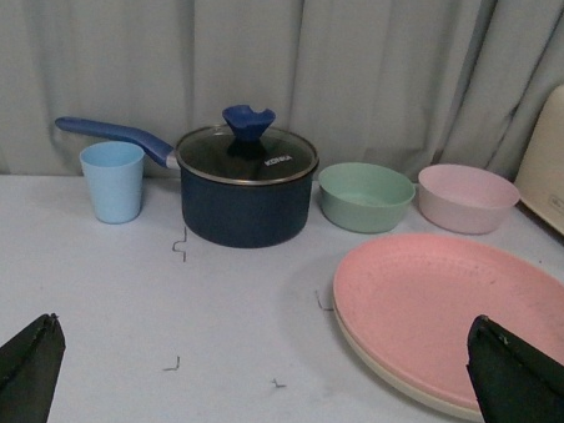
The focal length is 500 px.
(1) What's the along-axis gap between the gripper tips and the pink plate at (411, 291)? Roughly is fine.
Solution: 13 in.
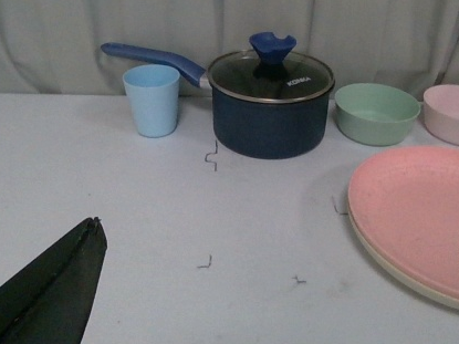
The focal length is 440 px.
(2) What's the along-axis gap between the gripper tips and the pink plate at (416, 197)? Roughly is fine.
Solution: 13 in.
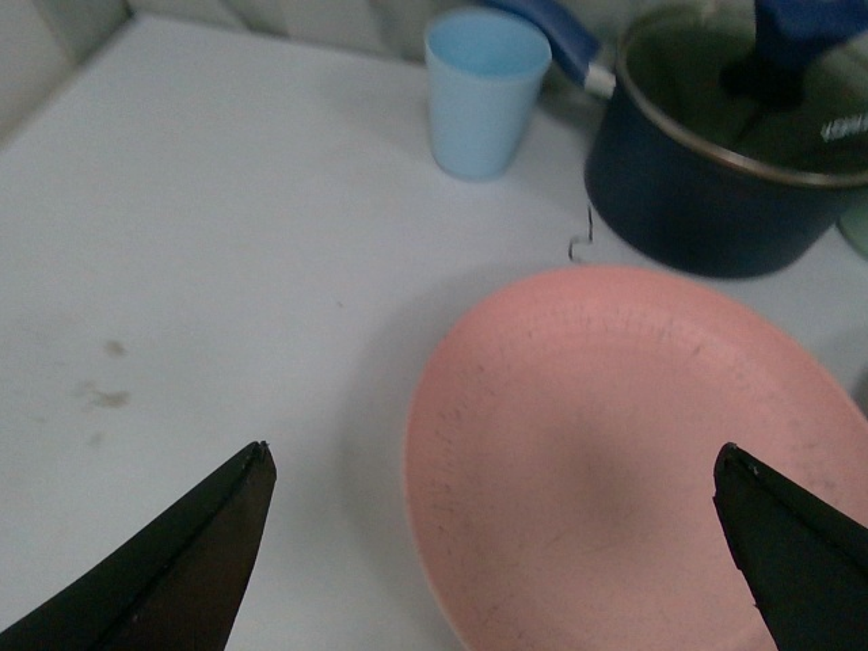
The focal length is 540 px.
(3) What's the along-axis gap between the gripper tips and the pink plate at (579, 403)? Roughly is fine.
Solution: 6 in.
